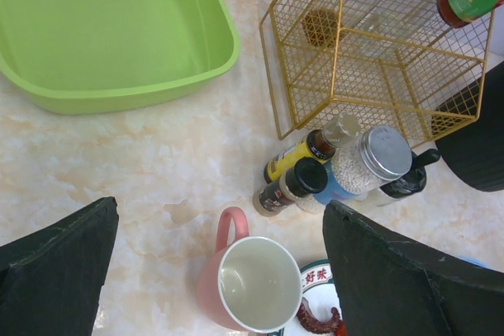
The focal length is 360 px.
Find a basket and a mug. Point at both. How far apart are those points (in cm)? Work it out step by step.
Basket: pixel (377, 63), depth: about 64.9 cm
Mug: pixel (248, 288), depth: about 38.3 cm
Gap across the image: about 41.0 cm
Depth gap = 64.9 - 38.3 = 26.6 cm
Total distance = sqrt(gap across the image^2 + depth gap^2) = sqrt(41.0^2 + 26.6^2) = 48.9 cm
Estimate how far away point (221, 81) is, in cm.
51.6
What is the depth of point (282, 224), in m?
0.46
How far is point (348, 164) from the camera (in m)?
0.38
